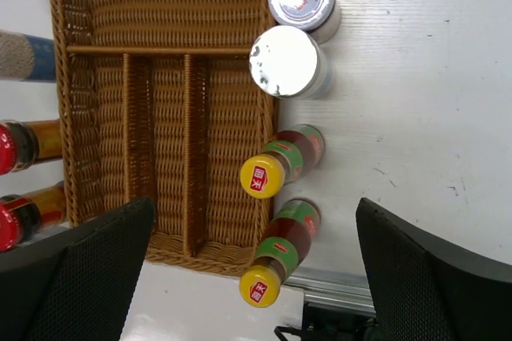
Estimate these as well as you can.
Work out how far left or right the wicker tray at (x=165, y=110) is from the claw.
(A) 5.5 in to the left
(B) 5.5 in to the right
A
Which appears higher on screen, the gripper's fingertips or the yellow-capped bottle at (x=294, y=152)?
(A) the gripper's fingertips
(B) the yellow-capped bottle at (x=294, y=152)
B
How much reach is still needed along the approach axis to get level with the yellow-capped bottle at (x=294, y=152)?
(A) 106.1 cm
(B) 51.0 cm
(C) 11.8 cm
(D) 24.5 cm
C
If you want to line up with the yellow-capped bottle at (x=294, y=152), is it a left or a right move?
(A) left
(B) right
B
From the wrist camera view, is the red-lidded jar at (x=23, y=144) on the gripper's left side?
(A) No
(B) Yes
B
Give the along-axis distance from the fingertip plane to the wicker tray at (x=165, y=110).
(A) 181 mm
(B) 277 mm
B
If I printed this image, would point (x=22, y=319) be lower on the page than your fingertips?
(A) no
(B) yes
B
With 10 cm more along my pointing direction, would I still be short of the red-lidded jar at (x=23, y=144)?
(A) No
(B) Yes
B
